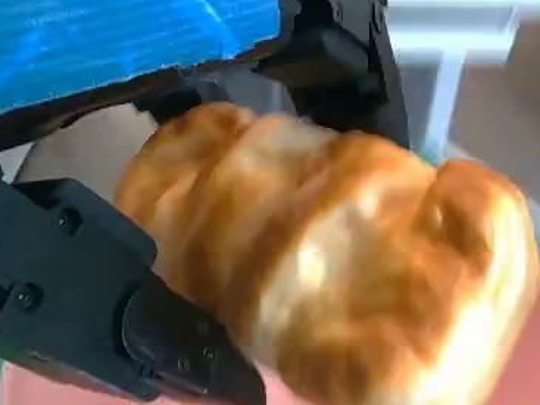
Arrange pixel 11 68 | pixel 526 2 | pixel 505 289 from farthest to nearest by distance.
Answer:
pixel 526 2, pixel 505 289, pixel 11 68

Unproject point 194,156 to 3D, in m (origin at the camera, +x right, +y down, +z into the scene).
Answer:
(-0.017, -0.010, 0.133)

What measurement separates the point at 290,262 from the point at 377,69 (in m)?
0.054

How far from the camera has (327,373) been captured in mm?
106

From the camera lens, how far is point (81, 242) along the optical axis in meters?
0.083

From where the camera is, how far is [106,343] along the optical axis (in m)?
0.086

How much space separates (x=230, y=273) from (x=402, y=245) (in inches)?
1.34

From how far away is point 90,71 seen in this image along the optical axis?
0.201ft

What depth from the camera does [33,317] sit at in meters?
0.077

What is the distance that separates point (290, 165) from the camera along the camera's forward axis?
123mm

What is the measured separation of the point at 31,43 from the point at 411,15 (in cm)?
98.7

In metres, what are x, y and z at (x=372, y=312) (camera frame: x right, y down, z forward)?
(0.019, 0.021, 0.107)

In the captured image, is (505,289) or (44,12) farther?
(505,289)

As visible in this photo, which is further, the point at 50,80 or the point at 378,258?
the point at 378,258

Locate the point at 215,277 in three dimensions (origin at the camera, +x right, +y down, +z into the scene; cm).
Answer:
(-1.1, 1.5, 11.6)

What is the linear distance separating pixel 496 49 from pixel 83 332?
1.074m

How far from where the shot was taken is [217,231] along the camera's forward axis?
4.66 inches

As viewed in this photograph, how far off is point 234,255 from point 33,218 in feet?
0.150

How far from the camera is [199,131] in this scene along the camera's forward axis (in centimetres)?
13.5

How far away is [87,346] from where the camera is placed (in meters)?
0.084

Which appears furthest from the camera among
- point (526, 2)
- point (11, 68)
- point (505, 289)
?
point (526, 2)
